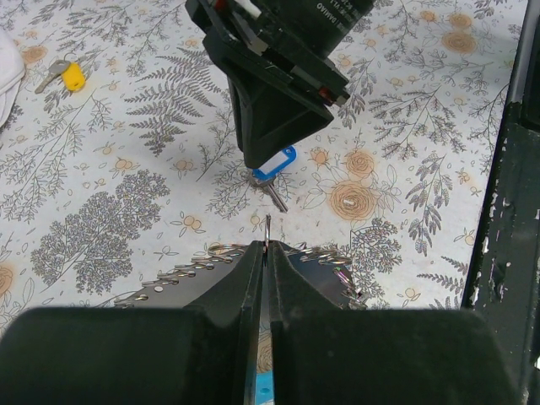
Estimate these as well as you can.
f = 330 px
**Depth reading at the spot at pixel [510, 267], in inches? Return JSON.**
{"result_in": 10.3}

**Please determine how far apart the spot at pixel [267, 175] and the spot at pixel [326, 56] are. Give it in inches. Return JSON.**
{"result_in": 5.2}

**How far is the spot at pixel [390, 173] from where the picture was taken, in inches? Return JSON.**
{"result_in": 12.0}

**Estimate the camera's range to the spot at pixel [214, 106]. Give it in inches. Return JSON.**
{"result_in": 13.7}

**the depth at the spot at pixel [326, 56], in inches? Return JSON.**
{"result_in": 7.6}

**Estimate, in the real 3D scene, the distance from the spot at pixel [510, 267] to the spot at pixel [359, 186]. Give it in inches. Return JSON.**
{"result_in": 5.4}

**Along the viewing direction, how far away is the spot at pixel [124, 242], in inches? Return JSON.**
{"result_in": 11.0}

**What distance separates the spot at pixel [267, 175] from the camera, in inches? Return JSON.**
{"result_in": 12.0}

